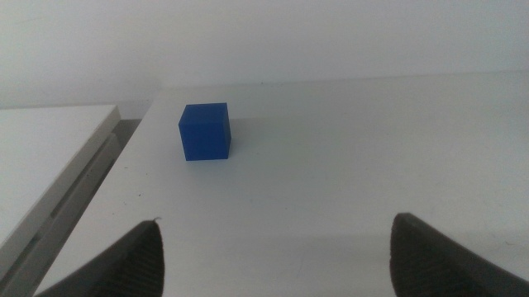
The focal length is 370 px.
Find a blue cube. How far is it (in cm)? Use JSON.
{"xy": [204, 120], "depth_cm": 41.1}
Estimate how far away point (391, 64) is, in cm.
59.4
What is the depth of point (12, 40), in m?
0.59
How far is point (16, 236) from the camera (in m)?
0.35
